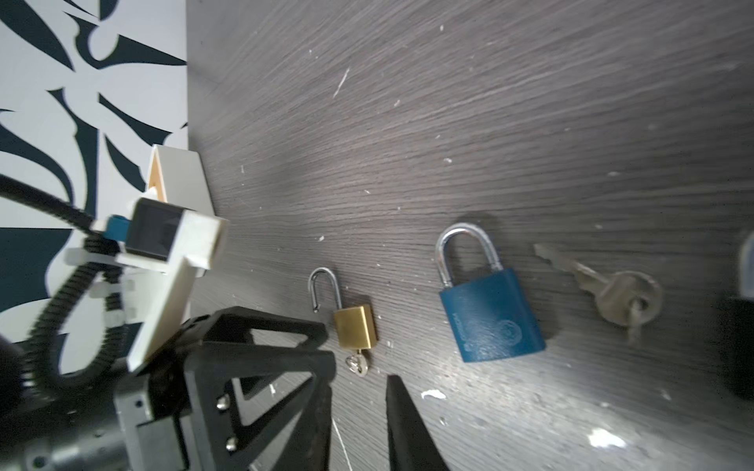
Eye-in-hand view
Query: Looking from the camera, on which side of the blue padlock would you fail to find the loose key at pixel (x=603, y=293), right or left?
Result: Left
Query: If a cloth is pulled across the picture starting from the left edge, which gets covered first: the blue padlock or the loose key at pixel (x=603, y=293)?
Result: The blue padlock
